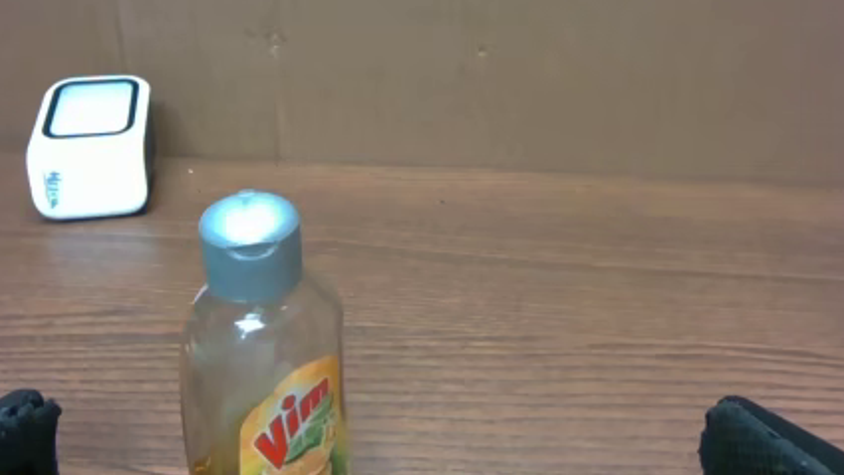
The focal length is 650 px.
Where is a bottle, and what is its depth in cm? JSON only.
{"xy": [263, 382], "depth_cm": 20.6}
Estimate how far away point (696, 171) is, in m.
0.605
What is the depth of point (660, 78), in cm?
57.0
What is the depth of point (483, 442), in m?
0.324
